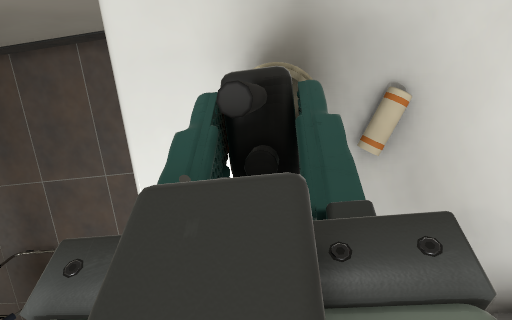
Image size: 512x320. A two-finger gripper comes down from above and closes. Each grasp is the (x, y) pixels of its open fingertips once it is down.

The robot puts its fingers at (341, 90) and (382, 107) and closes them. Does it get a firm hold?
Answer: No

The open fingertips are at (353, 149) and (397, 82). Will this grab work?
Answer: Yes

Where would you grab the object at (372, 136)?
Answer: [[361, 111], [401, 130]]

